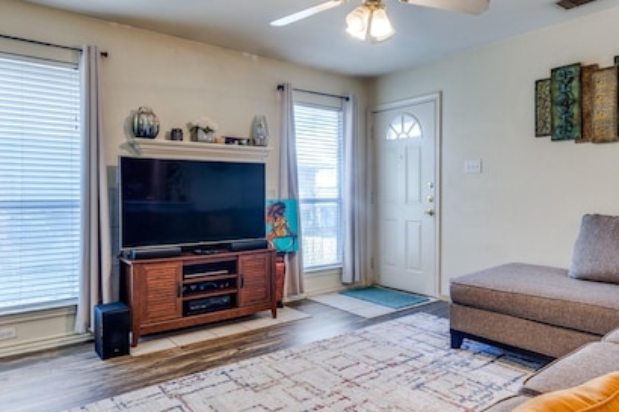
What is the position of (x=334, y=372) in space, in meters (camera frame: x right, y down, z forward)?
(0.17, 1.05, 2.86)

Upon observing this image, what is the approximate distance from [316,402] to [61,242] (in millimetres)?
2357

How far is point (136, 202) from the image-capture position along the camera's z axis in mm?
3617

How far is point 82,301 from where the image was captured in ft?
11.6

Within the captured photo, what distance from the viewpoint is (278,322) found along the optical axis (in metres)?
3.98

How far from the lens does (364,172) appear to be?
5.33 meters

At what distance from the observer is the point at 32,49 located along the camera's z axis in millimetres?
3443

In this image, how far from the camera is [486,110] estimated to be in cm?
406

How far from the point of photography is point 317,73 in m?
4.96

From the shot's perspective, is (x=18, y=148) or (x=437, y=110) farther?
(x=437, y=110)

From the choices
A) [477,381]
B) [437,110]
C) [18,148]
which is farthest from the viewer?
[437,110]

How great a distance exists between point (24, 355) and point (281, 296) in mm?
2043

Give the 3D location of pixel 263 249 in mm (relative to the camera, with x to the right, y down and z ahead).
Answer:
(-405, 397, 4141)

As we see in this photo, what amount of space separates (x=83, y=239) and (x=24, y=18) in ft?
5.39

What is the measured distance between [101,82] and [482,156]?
3.33 metres

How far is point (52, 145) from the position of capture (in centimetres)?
353

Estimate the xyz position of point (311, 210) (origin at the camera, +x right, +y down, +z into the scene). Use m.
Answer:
(0.04, 0.05, 4.98)

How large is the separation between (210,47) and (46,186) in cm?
184

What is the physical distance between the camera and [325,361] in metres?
3.03

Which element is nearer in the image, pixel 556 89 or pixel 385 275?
pixel 556 89

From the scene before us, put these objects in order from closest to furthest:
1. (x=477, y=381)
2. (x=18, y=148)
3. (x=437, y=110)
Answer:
(x=477, y=381) < (x=18, y=148) < (x=437, y=110)

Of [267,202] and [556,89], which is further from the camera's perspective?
[267,202]

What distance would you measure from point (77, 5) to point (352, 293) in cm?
363
